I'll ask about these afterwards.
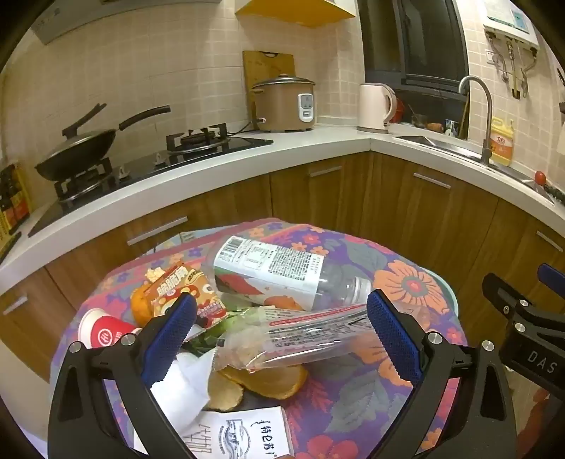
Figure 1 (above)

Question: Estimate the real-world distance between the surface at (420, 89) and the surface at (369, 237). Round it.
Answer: The direct distance between the surface at (420, 89) and the surface at (369, 237) works out to 38 inches.

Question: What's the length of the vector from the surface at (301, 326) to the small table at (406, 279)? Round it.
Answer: The actual distance between the surface at (301, 326) and the small table at (406, 279) is close to 8 inches.

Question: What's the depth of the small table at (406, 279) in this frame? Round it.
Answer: From where the picture was taken, the small table at (406, 279) is about 10 inches away.

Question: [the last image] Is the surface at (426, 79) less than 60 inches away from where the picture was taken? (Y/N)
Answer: Y.

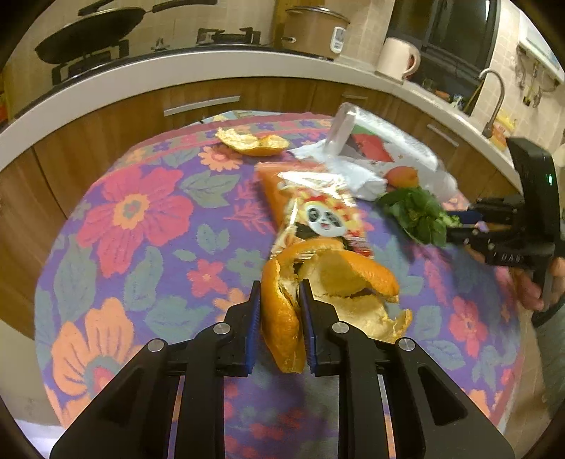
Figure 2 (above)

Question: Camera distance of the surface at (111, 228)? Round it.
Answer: The depth of the surface at (111, 228) is 6 inches.

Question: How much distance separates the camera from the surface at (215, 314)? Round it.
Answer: Seen from the camera, the surface at (215, 314) lies at a depth of 5 inches.

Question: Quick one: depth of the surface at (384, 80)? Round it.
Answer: The depth of the surface at (384, 80) is 23 inches.

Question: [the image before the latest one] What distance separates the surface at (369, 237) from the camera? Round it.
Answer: The z-distance from the camera to the surface at (369, 237) is 36 inches.

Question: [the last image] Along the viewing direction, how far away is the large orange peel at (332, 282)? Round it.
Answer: As far as I can tell, the large orange peel at (332, 282) is 4 inches from the camera.

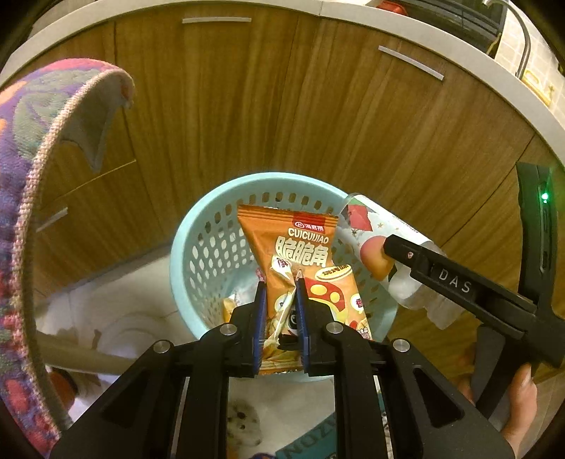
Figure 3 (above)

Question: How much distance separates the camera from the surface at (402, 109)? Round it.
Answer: The distance between the camera and the surface at (402, 109) comes out to 13 inches.

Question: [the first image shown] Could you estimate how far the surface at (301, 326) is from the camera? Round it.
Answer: The depth of the surface at (301, 326) is 6 inches.

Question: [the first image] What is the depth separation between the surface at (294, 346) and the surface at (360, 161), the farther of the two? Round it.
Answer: Taking the surface at (294, 346) as the reference, the surface at (360, 161) is farther away by 24 inches.

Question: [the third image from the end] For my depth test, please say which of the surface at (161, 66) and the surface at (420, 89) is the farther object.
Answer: From the camera's viewpoint, the farther of the surface at (161, 66) and the surface at (420, 89) is the surface at (420, 89).

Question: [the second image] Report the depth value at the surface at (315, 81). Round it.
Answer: As far as I can tell, the surface at (315, 81) is 17 inches from the camera.

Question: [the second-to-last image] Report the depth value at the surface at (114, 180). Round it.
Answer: From where the picture was taken, the surface at (114, 180) is about 7 inches away.

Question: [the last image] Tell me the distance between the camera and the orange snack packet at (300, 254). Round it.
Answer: Measured from the camera, the orange snack packet at (300, 254) is 5 inches away.

